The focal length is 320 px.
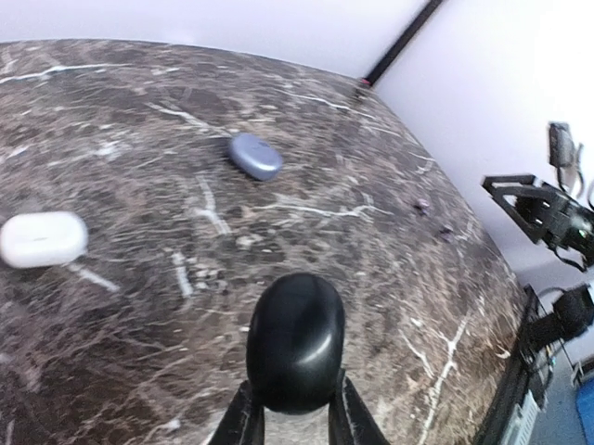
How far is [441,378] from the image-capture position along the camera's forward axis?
309 mm

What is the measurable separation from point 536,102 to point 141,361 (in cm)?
86.8

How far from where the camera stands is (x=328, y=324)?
0.07 metres

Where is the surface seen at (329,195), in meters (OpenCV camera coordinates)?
(0.051, -0.036, 0.398)

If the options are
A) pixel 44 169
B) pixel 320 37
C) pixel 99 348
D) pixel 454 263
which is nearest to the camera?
pixel 99 348

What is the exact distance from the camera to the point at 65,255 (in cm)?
18.1

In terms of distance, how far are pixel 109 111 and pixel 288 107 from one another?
0.28m

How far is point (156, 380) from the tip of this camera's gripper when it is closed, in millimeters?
136

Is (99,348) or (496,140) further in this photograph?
(496,140)

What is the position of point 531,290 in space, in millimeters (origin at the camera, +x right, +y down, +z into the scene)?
(595, 164, 616)

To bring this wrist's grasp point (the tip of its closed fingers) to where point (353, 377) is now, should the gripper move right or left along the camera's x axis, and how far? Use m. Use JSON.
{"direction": "right", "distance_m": 0.054}

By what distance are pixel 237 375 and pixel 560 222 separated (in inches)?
14.26

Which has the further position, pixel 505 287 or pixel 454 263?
pixel 505 287

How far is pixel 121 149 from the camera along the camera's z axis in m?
0.27

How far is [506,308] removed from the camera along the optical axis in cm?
49.4

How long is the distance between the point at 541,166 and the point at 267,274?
0.71m

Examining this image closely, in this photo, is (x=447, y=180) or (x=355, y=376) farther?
(x=447, y=180)

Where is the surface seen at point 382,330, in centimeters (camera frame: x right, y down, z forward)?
(9.7, 11.1, 30.9)

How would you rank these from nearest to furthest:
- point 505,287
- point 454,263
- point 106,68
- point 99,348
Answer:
point 99,348, point 106,68, point 454,263, point 505,287

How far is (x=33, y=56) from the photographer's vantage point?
273mm

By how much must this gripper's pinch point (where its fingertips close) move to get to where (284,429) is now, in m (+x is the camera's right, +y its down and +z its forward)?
(-0.006, 0.098, 0.110)

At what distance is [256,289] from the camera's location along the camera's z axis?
0.27 metres

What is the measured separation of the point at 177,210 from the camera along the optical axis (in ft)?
0.88

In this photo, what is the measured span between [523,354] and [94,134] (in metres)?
0.70

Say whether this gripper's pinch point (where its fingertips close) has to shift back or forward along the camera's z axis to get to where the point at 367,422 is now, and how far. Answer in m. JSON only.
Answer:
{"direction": "back", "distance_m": 0.028}

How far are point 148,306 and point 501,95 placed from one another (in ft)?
2.75

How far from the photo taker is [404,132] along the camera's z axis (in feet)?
2.33
